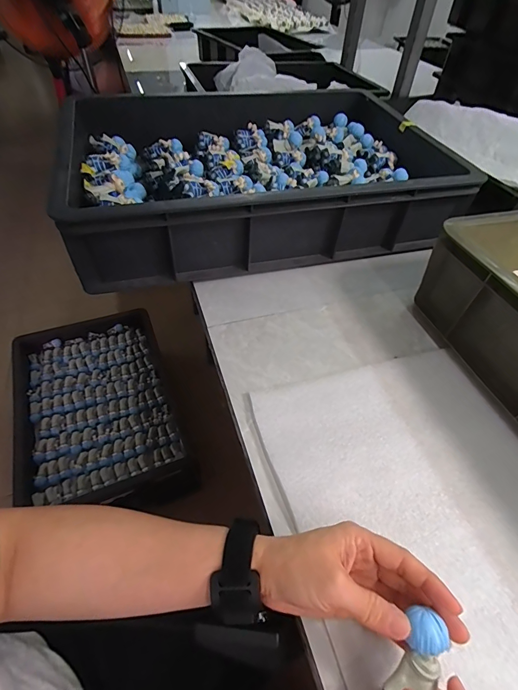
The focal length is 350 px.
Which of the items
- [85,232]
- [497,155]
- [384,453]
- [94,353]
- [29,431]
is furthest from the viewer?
[94,353]

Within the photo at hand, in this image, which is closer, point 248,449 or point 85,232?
point 248,449

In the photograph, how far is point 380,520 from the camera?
12.39 inches

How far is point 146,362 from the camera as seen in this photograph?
1113mm

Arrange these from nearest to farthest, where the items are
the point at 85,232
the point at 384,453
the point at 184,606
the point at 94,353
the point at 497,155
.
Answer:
the point at 184,606
the point at 384,453
the point at 85,232
the point at 497,155
the point at 94,353

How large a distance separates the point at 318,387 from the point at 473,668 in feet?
0.831

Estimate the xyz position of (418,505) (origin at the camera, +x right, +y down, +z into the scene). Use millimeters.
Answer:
(147, 147, 325)

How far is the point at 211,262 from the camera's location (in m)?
0.495

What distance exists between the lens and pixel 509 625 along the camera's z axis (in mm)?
271

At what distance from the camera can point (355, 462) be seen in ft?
1.139

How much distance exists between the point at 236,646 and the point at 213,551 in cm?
7.6

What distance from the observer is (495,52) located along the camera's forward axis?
875mm

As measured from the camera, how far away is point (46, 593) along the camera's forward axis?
0.252 m

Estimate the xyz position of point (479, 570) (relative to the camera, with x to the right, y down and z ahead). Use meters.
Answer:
(0.183, 0.187, 0.293)

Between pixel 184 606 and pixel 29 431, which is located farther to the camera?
pixel 29 431

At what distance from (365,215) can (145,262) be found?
314 mm

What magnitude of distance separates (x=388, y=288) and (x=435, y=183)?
15.3 centimetres

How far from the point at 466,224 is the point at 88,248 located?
45.2 cm

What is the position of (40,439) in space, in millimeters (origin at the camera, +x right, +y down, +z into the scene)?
(-569, 246, 925)

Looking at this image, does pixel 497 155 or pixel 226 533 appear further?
pixel 497 155

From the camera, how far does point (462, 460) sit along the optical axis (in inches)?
14.12

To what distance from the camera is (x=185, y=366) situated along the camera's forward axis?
1548mm

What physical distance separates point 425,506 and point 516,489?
0.097 metres
